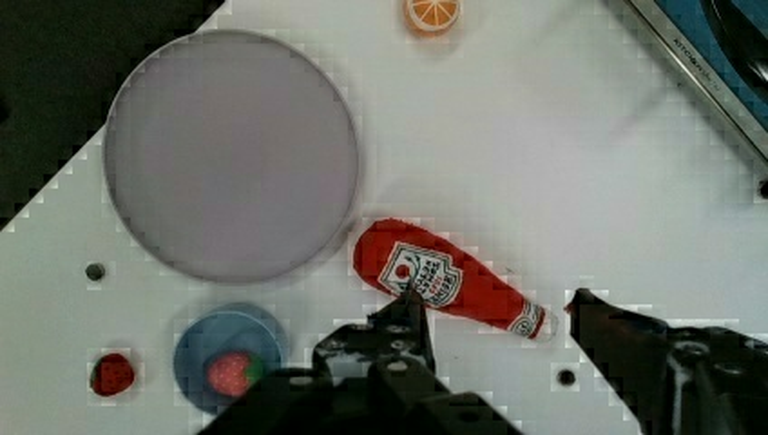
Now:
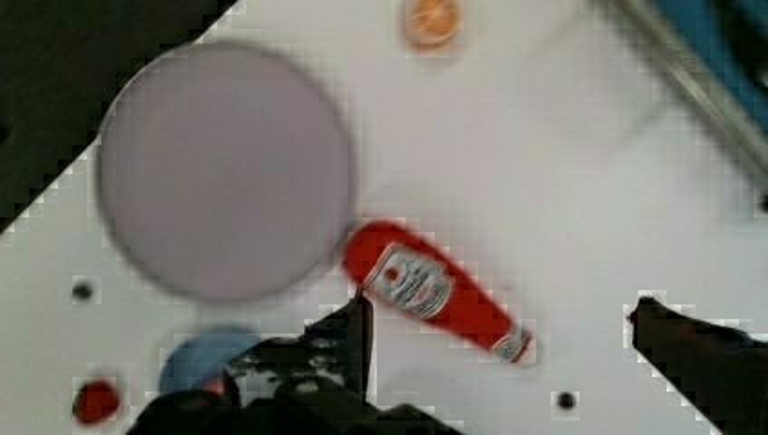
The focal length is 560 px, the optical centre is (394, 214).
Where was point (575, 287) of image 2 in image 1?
[574, 270]
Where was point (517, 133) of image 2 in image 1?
[517, 118]
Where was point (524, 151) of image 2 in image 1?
[524, 136]
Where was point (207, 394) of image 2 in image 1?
on the gripper
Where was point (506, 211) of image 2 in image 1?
[506, 195]
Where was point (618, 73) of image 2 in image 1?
[618, 59]
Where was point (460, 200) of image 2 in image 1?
[461, 184]
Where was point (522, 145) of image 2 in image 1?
[522, 131]
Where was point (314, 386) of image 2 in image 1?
on the gripper
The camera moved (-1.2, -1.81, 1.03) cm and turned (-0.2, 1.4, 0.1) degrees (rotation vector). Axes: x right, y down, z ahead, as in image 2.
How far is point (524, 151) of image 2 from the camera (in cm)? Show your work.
Same point in image 1: (524, 136)
Lens distortion: small
Corrected for the turn = (524, 136) rotated by (0.2, -1.4, -0.1) degrees = (510, 134)
Shift in y = 134 - 151 = -17 px
Pixels from centre = 134 - 214 = -80 px
Depth = (focal length * move down - pixels from centre * move ahead) / shift = (560 * (-1.81) - (-80) * 1.03) / (-17) = (-1013.6 - (-82.4)) / (-17) = -931.2 / (-17) = 54.8 cm
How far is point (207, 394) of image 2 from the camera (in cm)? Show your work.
Same point in image 1: it moves with the camera, so can't triangulate
Estimated depth: about 9.8 cm
